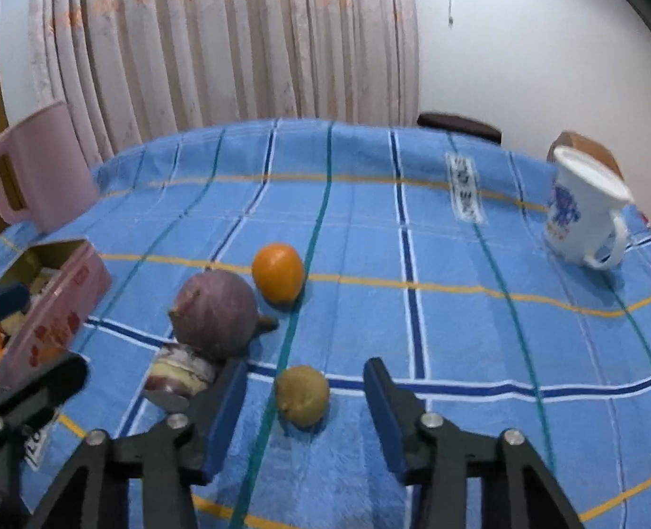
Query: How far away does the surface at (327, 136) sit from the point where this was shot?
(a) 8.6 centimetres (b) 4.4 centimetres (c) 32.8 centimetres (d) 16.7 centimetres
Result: c
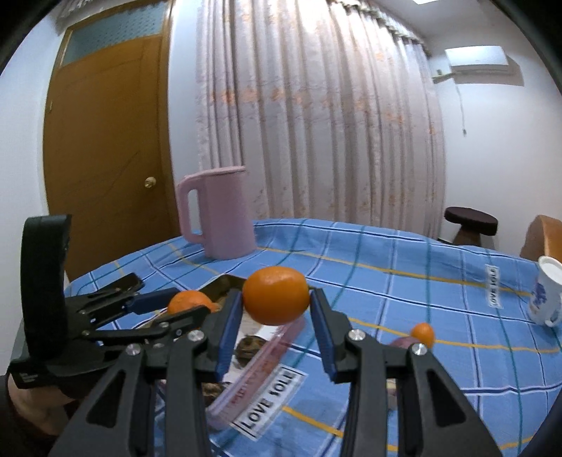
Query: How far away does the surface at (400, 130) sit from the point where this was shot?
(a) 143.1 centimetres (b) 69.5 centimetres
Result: a
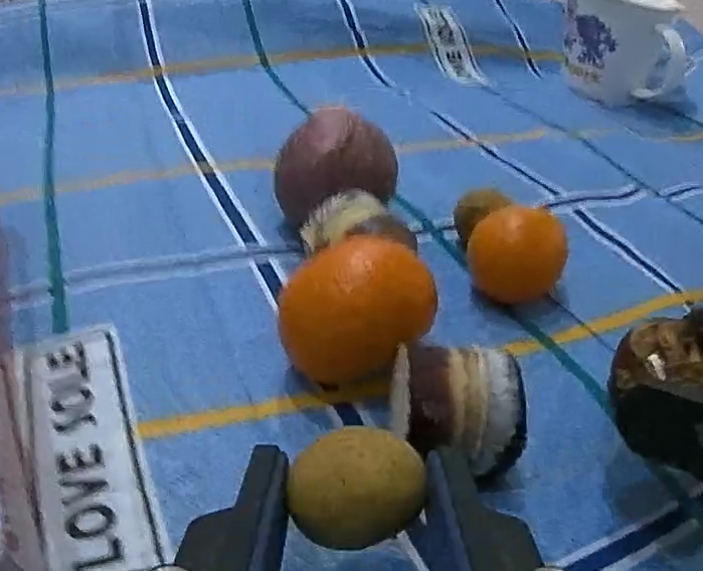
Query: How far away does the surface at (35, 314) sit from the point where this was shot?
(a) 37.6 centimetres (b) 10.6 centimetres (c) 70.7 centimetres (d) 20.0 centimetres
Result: d
